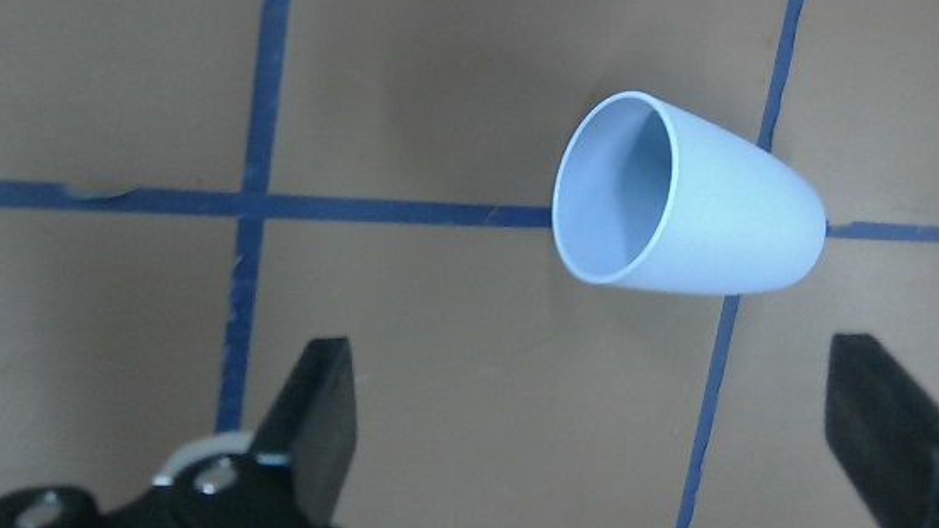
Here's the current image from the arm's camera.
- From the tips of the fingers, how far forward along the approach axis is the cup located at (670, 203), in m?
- 0.137 metres along the approach axis.
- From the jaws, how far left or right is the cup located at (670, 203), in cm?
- About 3.7 centimetres right.
